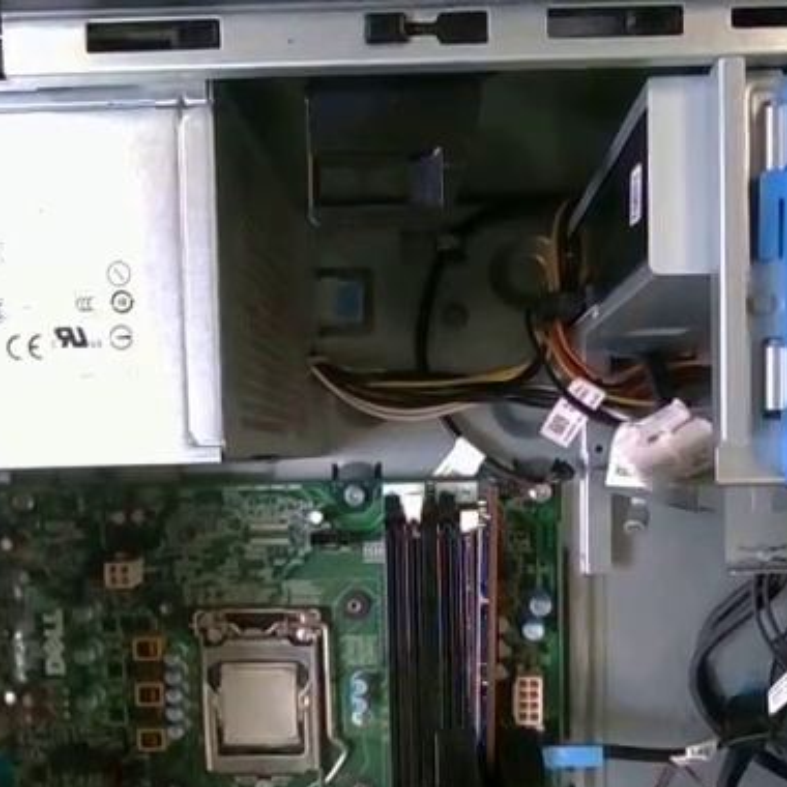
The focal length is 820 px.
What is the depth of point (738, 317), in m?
0.166
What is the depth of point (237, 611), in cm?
32.2
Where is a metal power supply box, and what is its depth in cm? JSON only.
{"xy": [3, 284], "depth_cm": 17.6}
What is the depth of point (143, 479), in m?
0.325
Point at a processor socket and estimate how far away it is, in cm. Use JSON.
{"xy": [261, 653], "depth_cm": 32.2}
